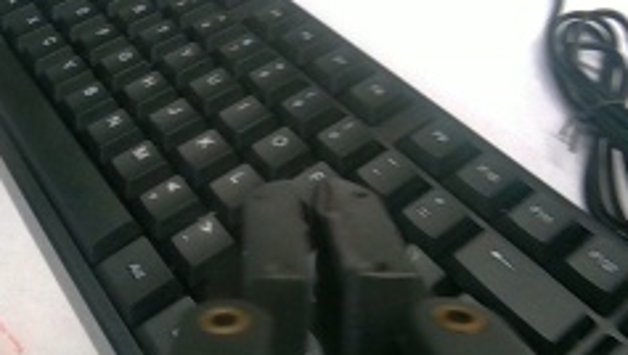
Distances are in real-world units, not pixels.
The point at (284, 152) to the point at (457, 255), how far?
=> Roughly 5.9 centimetres
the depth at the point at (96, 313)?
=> Roughly 14.9 centimetres
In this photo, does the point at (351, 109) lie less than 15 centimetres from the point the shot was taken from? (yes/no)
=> No
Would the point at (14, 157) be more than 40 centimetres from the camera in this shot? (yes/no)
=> No
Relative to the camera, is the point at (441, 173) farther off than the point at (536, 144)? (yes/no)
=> No
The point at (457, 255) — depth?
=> Roughly 15.6 centimetres
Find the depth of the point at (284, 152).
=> Roughly 18.0 centimetres
